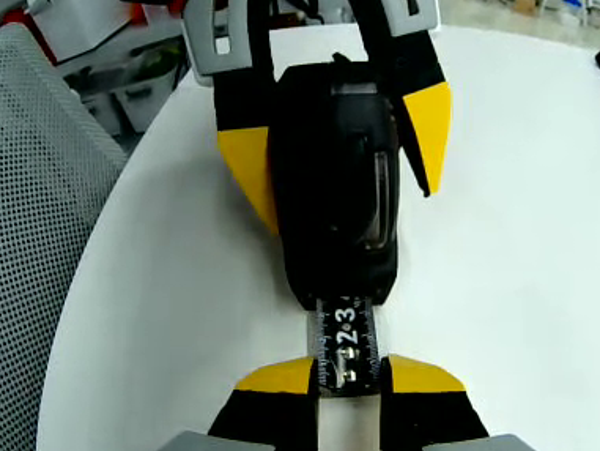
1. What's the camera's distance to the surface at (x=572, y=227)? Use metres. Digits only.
0.154
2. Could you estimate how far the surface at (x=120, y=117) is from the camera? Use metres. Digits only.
1.355
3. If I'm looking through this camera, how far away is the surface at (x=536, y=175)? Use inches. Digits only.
7.3
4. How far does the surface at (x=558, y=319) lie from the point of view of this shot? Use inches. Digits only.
4.9
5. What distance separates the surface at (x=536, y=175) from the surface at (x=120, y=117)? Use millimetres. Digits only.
1618
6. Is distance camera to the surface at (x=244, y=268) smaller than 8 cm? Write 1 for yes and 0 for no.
0
